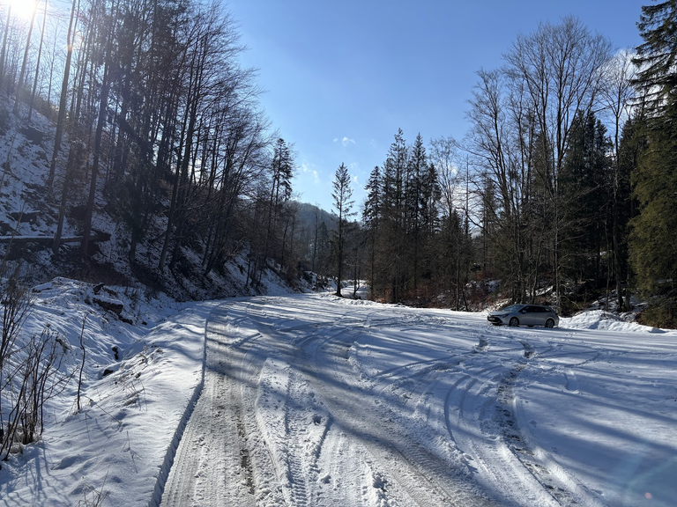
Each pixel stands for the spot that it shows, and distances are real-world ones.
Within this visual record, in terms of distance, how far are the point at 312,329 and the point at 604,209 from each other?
99.8 ft

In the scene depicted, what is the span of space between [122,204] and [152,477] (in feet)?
78.1

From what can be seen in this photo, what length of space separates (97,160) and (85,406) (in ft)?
51.9

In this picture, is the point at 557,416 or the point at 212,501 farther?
the point at 557,416

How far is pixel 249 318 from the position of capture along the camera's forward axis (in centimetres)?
1422

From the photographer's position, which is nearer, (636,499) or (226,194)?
(636,499)

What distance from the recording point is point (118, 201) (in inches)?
918

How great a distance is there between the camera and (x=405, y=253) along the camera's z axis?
36.2 metres

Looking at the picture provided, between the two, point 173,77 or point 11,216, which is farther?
point 173,77

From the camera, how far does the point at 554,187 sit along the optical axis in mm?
24141

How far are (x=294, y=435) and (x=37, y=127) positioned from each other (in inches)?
1293

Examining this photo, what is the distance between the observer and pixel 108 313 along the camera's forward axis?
10859 mm

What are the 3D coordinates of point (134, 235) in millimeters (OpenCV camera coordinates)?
(-11771, -1042, 21016)

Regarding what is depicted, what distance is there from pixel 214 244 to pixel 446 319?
19.9 meters

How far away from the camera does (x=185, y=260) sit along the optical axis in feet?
93.0

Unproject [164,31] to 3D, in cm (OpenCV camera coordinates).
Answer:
(-1001, -1279, 2094)

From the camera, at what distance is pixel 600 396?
21.8 feet

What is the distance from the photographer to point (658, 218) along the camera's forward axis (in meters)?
19.2

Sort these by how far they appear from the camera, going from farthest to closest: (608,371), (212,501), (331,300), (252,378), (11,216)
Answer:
(331,300)
(11,216)
(608,371)
(252,378)
(212,501)

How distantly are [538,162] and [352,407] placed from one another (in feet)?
81.5

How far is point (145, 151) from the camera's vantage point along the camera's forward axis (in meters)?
23.3

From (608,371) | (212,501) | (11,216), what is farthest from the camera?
(11,216)

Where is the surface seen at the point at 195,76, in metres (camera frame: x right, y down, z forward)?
(-9.19, -11.40, 23.38)
